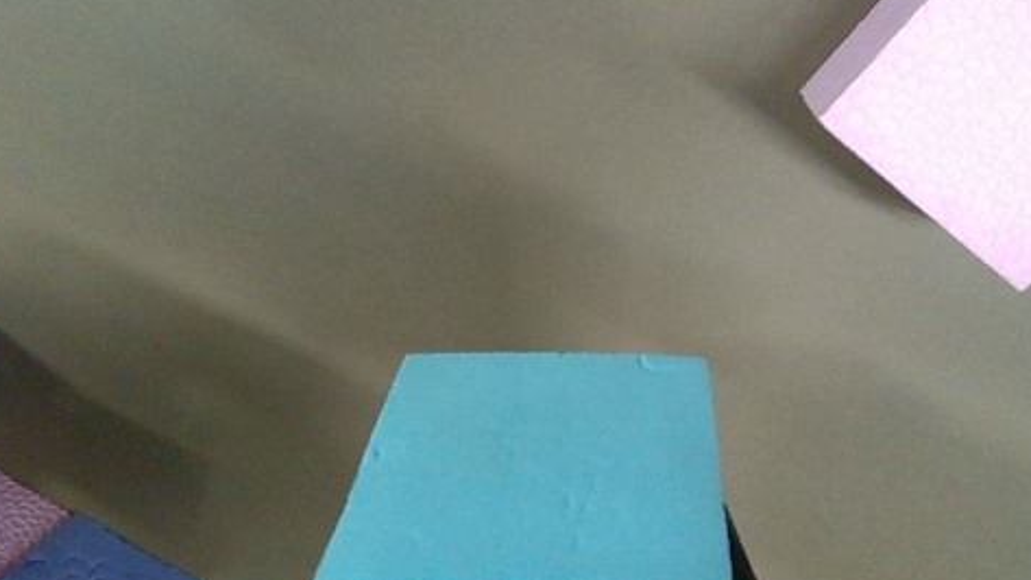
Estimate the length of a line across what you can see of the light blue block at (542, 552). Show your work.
Real size ≈ 5.7 cm
Edge pixels: (325, 552), (729, 552)
Apparent size = 729 − 325 = 404 px
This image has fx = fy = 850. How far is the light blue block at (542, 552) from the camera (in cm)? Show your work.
Depth = focal length × real size ÷ apparent size = 850 × 5.7 ÷ 404 = 12.0 cm
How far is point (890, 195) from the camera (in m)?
0.24
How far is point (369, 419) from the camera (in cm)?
29.6
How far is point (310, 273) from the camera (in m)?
0.28
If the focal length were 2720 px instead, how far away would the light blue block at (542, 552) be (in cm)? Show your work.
Depth = focal length × real size ÷ apparent size = 2720 × 5.7 ÷ 404 = 38.4 cm
